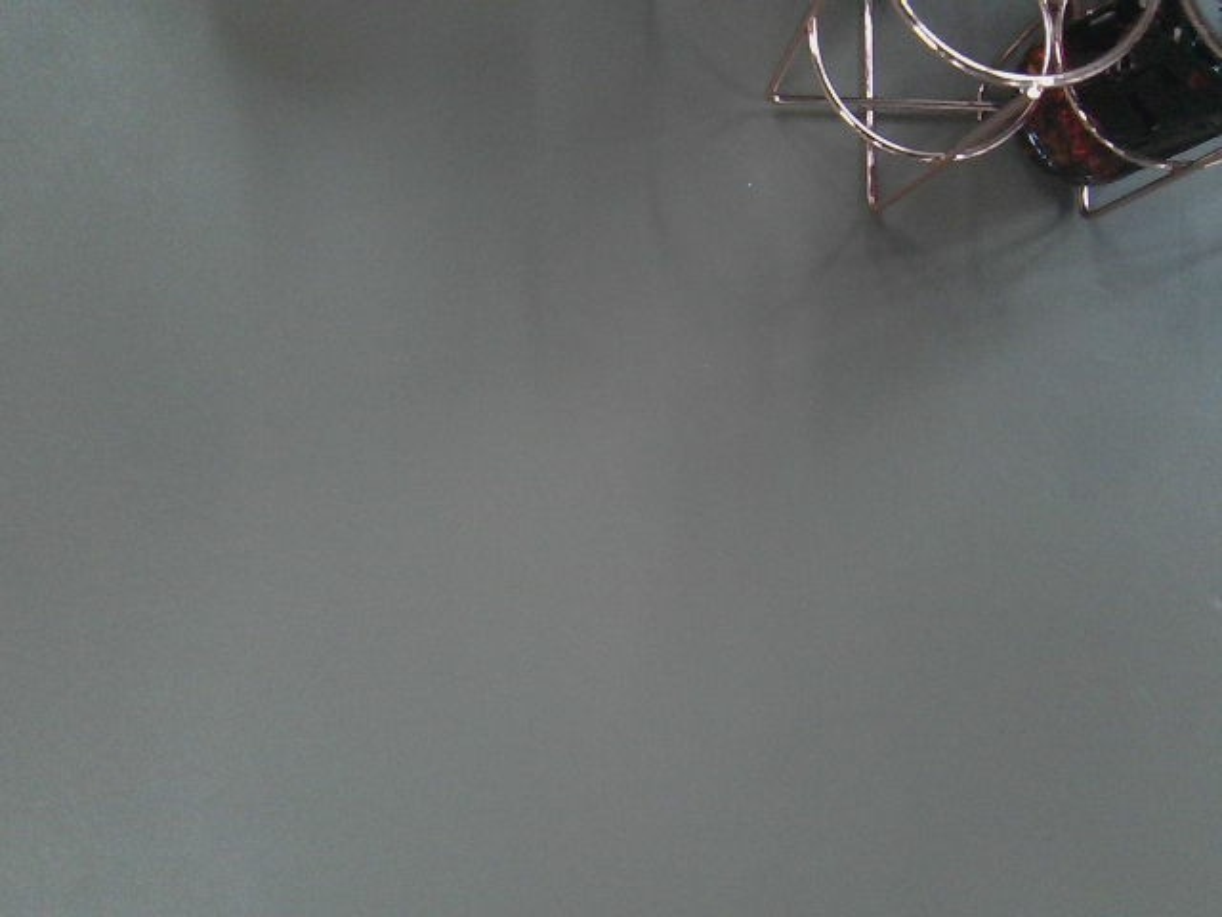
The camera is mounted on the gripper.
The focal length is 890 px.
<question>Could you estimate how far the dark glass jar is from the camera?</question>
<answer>293 mm from the camera.</answer>
